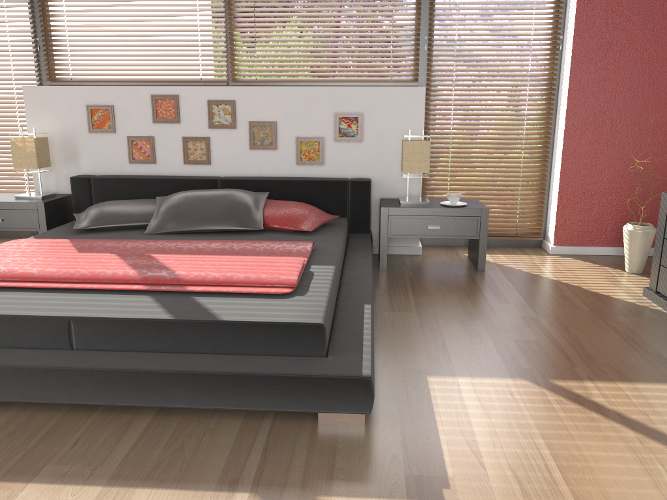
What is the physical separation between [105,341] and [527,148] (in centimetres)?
337

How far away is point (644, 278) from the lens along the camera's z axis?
370 cm

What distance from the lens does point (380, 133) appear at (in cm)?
410

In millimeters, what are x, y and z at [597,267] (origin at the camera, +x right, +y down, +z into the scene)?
(1802, 122, 3942)

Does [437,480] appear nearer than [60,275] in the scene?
Yes

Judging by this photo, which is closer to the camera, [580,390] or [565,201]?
[580,390]

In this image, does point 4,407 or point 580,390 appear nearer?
point 4,407

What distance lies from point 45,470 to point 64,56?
368 cm

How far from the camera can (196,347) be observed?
6.79 ft

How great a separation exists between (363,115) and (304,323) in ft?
7.87

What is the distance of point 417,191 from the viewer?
418 cm

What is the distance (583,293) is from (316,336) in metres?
2.05

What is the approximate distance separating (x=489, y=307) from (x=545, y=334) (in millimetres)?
425

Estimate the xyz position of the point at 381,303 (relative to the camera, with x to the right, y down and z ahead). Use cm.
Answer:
(27, 29, 320)

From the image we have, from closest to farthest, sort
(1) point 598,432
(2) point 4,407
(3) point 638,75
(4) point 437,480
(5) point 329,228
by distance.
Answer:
(4) point 437,480, (1) point 598,432, (2) point 4,407, (5) point 329,228, (3) point 638,75

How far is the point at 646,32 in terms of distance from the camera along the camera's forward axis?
12.9ft

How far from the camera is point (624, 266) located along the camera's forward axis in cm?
398

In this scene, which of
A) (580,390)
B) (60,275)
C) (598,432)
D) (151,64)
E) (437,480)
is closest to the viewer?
(437,480)

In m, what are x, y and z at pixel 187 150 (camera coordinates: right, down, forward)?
(-1.07, -0.73, 4.21)

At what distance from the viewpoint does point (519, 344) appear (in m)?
2.65

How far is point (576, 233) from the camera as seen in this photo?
4.28m

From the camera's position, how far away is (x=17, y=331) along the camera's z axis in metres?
2.10

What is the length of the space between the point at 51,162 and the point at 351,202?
2260mm
